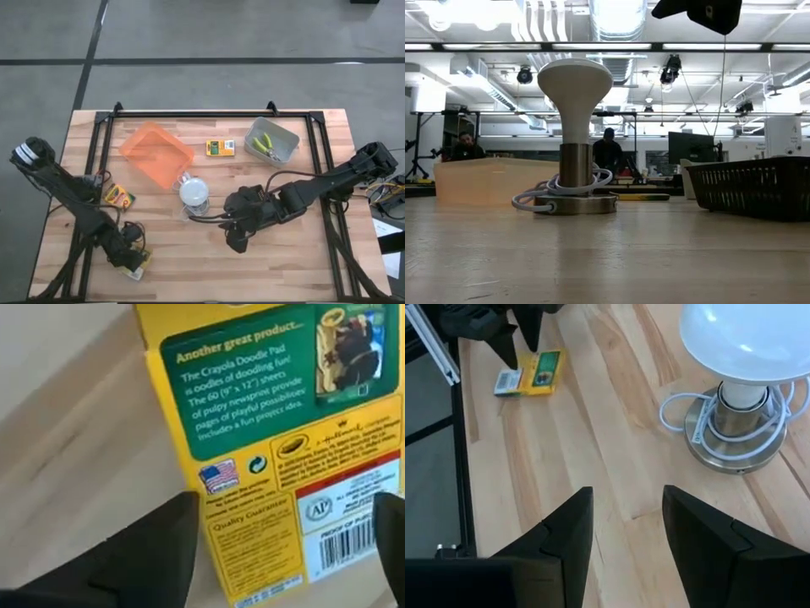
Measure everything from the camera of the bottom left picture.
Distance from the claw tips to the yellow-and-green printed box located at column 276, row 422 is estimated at 2 centimetres.
